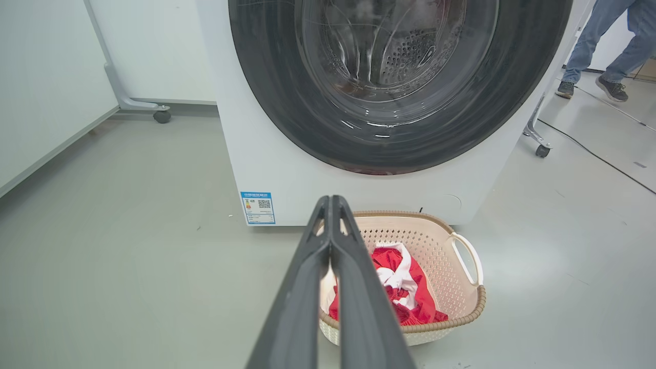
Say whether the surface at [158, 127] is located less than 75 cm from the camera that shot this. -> no
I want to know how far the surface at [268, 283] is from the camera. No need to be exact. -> 56 cm
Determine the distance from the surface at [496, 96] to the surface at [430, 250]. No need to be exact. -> 33 cm
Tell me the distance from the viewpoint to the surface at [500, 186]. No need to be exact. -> 88 cm
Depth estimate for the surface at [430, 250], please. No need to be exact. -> 55 cm
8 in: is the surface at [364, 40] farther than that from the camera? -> yes
